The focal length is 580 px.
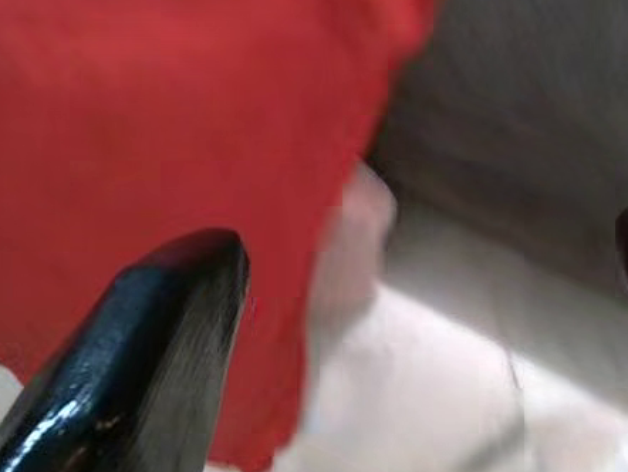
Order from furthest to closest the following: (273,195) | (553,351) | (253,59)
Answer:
(553,351)
(273,195)
(253,59)

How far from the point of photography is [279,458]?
0.64m

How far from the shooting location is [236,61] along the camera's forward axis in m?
0.23

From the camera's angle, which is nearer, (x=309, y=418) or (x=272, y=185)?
(x=272, y=185)

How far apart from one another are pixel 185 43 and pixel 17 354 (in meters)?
0.33

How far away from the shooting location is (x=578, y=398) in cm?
63.1

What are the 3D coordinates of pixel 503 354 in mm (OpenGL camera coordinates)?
(218, -137, -645)

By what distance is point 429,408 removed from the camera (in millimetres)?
639

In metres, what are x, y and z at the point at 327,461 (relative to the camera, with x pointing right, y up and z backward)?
(0.015, -0.250, -0.634)

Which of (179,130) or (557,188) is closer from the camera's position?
(179,130)

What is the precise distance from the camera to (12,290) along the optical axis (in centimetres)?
37.7

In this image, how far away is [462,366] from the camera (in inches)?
25.40

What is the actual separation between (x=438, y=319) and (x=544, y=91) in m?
0.42

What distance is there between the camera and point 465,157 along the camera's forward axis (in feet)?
1.05

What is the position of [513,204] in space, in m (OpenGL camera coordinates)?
(0.122, 0.019, -0.341)

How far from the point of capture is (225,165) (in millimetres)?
258

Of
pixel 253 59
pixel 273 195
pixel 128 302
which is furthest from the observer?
pixel 273 195

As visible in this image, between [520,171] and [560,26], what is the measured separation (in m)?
0.08

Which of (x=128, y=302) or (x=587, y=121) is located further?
(x=587, y=121)

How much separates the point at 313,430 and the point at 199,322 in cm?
60.3

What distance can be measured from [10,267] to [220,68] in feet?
0.70

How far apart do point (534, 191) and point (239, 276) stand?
0.26m

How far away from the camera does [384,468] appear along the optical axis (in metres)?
0.63
